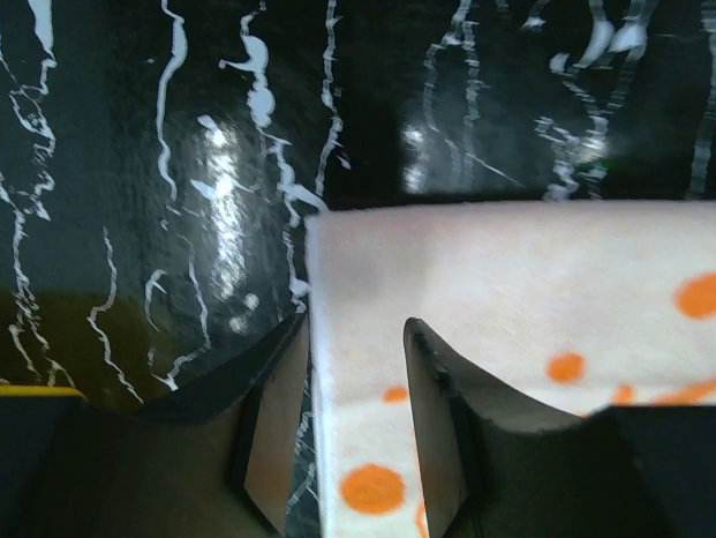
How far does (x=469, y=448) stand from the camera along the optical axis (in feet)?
0.203

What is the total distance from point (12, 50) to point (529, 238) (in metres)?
0.192

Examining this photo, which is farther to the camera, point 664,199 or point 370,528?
point 370,528

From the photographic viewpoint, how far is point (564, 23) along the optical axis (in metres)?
0.150

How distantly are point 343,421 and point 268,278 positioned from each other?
0.074 metres

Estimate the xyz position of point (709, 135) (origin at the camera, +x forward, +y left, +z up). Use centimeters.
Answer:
(16.5, -13.1, 5.0)

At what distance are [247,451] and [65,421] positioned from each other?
0.141 ft

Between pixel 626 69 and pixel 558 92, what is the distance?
2.4cm

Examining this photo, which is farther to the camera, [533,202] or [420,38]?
[533,202]

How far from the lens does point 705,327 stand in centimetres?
18.7

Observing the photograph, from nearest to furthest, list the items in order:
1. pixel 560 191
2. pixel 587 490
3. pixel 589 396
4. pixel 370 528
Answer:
pixel 587 490
pixel 560 191
pixel 589 396
pixel 370 528

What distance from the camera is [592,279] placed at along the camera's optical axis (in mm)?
178

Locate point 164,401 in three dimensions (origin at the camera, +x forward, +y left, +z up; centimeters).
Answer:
(7.6, 3.3, -2.3)

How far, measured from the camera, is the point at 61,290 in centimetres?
18.0

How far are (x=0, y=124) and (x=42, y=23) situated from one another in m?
0.038

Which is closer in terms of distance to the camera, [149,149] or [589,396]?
[149,149]

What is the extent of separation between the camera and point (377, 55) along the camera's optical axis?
0.498 ft

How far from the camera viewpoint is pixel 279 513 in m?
0.104

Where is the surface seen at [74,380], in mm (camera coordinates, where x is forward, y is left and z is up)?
(196, 125, -49)

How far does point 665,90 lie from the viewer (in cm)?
15.8

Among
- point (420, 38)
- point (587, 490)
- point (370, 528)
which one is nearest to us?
point (587, 490)

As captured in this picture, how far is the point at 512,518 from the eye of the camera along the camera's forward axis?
0.053m

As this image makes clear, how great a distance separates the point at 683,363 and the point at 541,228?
94 millimetres
